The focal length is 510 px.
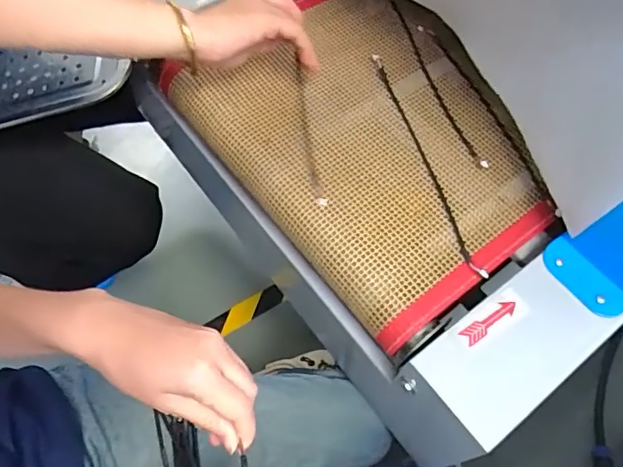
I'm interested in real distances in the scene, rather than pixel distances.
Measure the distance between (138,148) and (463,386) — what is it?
1060 millimetres

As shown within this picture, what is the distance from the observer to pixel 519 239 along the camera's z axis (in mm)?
486

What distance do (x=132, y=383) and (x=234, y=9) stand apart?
34.2 cm

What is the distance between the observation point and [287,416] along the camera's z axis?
1.659ft

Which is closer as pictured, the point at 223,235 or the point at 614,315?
the point at 614,315

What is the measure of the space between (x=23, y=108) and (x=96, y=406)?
324mm

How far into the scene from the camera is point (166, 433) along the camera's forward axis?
44.9 cm

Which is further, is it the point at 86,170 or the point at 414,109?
the point at 86,170

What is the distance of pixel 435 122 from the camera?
1.813 ft

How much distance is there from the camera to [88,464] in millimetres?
402

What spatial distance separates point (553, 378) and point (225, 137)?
1.256 ft

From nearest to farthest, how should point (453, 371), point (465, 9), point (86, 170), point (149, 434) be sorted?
point (453, 371) → point (149, 434) → point (465, 9) → point (86, 170)

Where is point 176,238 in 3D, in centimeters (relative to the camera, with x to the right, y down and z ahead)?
(-30.7, 1.2, 117.3)

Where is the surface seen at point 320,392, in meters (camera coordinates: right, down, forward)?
(0.009, 0.169, 0.546)

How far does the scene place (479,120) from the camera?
56.0cm

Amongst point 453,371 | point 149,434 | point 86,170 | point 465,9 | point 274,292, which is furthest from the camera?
point 274,292

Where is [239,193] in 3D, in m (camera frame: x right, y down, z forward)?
(-0.078, -0.044, 0.563)

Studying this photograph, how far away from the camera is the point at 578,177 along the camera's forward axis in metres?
0.505

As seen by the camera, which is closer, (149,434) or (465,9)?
(149,434)

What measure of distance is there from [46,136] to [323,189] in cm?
36.7

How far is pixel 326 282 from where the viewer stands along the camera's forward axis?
1.604ft

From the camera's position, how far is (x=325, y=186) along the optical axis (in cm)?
50.2

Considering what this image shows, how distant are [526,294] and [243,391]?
260mm
